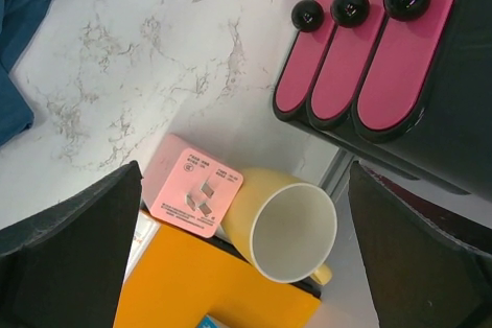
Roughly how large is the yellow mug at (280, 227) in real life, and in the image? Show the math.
Physical span ≈ 9.0 cm
Opposite edges: (230, 208), (331, 247)
Apparent span = √((331 - 230)² + (247 - 208)²) = 108 px
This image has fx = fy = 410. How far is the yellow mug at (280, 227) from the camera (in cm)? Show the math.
Depth = focal length × physical span / apparent span = 410 × 9.0 / 108 = 34.2 cm
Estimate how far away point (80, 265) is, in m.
0.096
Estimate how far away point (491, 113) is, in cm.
27.9
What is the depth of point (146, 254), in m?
0.338
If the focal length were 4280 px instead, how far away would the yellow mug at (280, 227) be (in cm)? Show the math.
Depth = focal length × physical span / apparent span = 4280 × 9.0 / 108 = 356.7 cm
